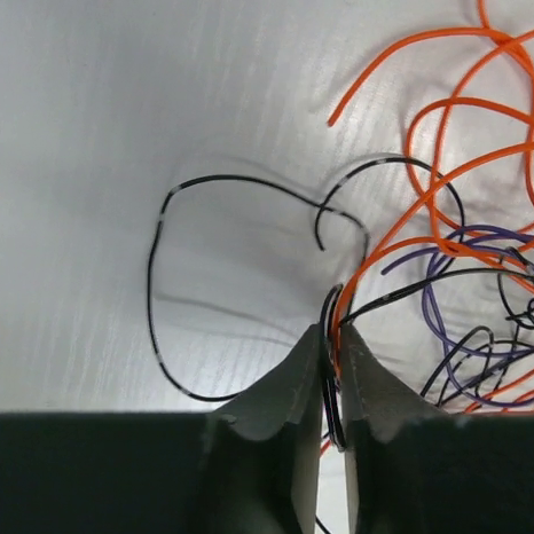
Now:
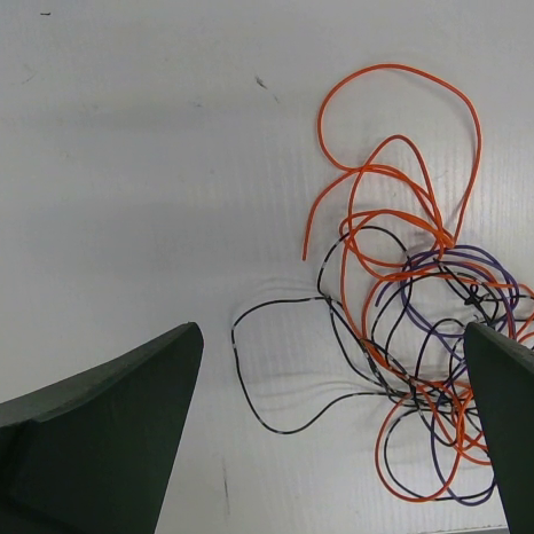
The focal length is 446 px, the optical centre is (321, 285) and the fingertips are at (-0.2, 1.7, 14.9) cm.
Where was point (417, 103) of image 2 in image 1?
out of view
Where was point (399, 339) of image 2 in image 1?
[385, 320]
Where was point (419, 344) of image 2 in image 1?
[415, 341]
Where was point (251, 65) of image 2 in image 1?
out of view
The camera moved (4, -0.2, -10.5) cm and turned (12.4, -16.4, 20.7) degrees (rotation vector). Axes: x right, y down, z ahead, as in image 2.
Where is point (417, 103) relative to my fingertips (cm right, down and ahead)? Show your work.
In image 1: out of view, so can't triangulate
Depth by eye ~ 22.4 cm
Right of the camera ~ 5.0 cm
Down from the camera ~ -9.3 cm
From the fingertips = (right, down, depth) - fingertips = (5.0, -9.3, 22.4) - (-0.2, 1.7, 14.9) = (5.2, -11.0, 7.5) cm
Would closing now pinch that exact spot? no
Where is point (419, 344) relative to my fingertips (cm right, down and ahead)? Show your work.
In image 1: (415, 341)
Lens distortion: small
Corrected for the turn = (415, 341) rotated by (-12.4, 16.4, -20.7) degrees = (603, 385)
Parallax in x = 603 - 419 = 184 px
Pixels from centre = 603 - 321 = 282 px
Depth = (focal length * move right - pixels from centre * move ahead) / parallax = (446 * 4 - 282 * (-10.5)) / 184 = (1784 - (-2961)) / 184 = 4745 / 184 = 25.8 cm
Right of the camera = (x - centre x) * depth / focal length = (419 - 321) * 25.8 / 446 = 5.7 cm
Down from the camera = (y - centre y) * depth / focal length = (344 - 285) * 25.8 / 446 = 3.4 cm
From the fingertips = (right, down, depth) - fingertips = (5.7, 3.4, 25.8) - (-0.2, 1.7, 14.9) = (5.9, 1.7, 10.9) cm
Would closing now pinch that exact spot? no
